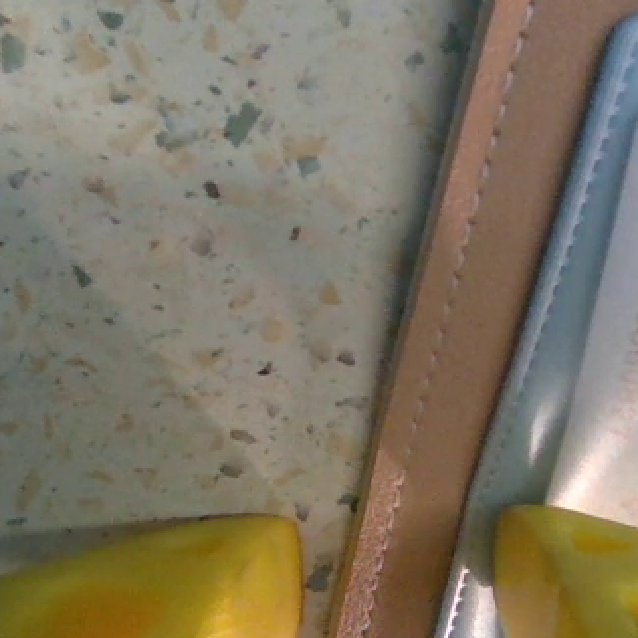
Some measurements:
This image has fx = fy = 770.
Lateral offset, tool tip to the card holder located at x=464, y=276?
7 millimetres right

